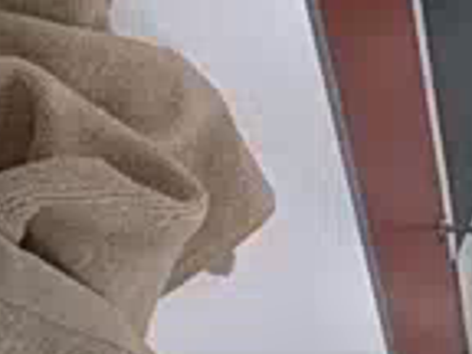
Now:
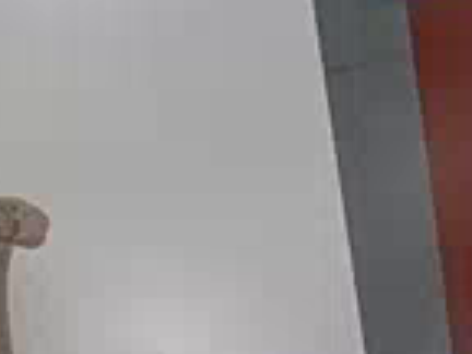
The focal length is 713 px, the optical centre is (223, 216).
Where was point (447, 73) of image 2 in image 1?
out of view
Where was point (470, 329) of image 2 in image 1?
[341, 20]
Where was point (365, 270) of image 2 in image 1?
out of view
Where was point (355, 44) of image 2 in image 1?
out of view
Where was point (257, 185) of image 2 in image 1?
out of view
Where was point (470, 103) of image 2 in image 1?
out of view
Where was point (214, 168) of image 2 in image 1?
out of view
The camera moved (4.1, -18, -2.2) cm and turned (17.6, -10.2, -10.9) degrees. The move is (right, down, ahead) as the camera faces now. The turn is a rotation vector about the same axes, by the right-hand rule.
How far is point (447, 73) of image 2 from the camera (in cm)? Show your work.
Same point in image 1: out of view, so can't triangulate
Depth by eye ≈ 227.9 cm
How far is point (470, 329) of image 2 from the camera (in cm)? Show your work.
Same point in image 1: (341, 20)
Lens distortion: small
Corrected for the turn = (341, 20) rotated by (-17.6, 10.2, 10.9) degrees = (486, 277)
Disparity in y = 277 - 329 = -52 px
Pixels from centre = 277 - 216 = 61 px
Depth = (focal length · move down - pixels from centre · move ahead) / disparity = (713 · (-18) - 61 · (-2.2)) / (-52) = (-12834 - (-134.2)) / (-52) = -12699.8 / (-52) = 244.2 cm
